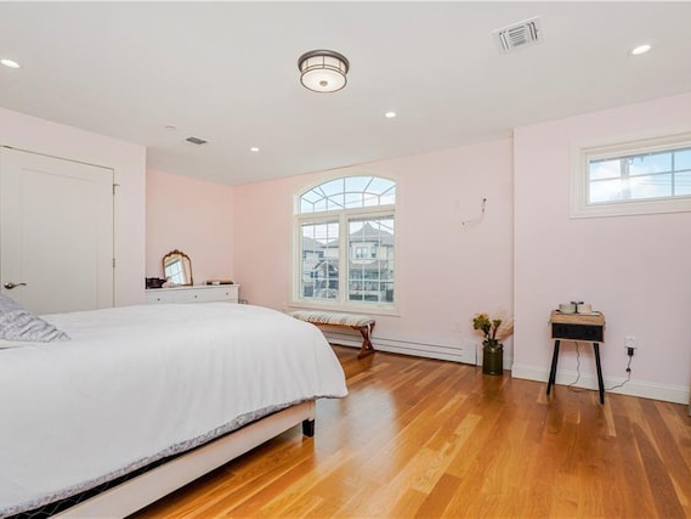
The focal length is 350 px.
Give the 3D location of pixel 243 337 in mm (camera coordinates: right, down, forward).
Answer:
(-548, 418, 1914)

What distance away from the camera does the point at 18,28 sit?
2149 millimetres

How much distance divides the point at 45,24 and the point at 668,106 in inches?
180

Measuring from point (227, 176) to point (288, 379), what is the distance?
14.5 feet

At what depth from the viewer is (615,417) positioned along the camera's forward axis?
2.60m

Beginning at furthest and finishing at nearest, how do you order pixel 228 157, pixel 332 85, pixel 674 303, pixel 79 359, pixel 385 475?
1. pixel 228 157
2. pixel 674 303
3. pixel 332 85
4. pixel 385 475
5. pixel 79 359

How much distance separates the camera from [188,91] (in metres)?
2.90

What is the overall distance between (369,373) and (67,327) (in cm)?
265

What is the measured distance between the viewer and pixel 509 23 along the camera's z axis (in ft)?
6.74

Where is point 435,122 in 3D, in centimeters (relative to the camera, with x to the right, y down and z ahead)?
(89, -136, 348)

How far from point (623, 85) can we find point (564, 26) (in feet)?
3.69

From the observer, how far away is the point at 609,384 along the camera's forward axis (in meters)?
3.14

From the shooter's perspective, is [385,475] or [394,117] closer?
[385,475]

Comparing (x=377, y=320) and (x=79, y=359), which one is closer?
(x=79, y=359)

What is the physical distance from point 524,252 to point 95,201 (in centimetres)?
452

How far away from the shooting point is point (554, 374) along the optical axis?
3.19 metres

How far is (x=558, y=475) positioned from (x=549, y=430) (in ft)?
1.90

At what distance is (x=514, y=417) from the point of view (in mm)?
2600

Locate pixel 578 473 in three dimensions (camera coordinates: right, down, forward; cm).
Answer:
(126, 115, 188)

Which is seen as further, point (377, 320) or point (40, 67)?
point (377, 320)

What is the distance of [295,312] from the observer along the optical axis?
4987 millimetres

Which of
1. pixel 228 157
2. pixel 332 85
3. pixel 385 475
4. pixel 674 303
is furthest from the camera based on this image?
pixel 228 157

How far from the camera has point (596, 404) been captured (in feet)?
9.39
